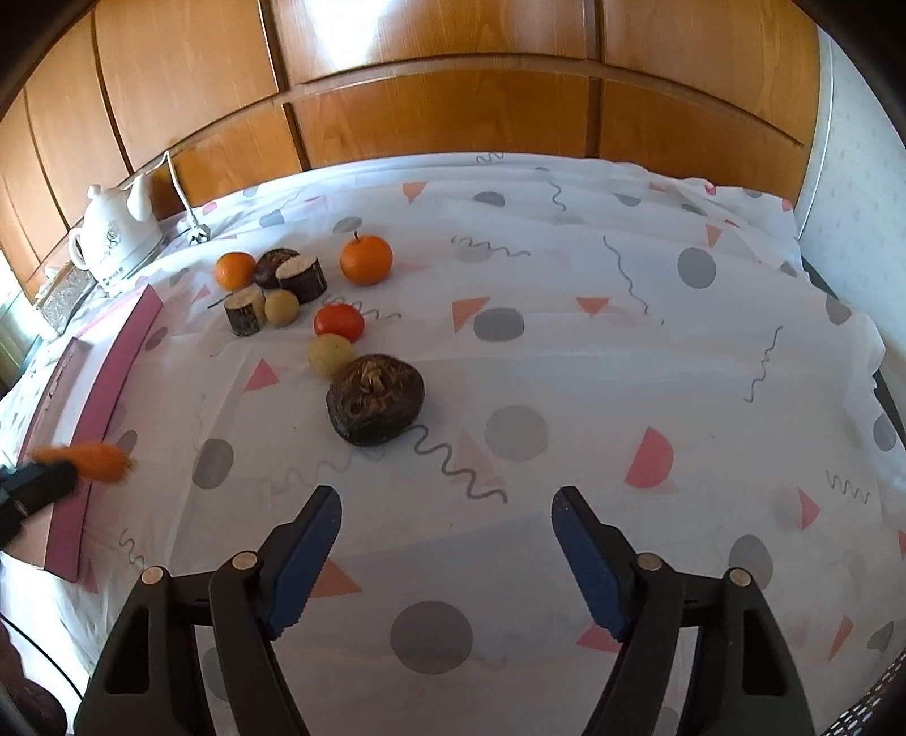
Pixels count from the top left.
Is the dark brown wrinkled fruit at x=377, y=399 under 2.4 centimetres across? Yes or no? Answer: No.
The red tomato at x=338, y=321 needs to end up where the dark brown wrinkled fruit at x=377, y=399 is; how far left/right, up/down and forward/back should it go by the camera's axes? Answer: Right: 3.3 centimetres; down: 4.5 centimetres; back: 4.2 centimetres.
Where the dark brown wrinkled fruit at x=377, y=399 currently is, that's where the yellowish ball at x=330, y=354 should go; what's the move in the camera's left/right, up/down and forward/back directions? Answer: Right: 3.2 centimetres; down: 2.4 centimetres; back: 2.6 centimetres.
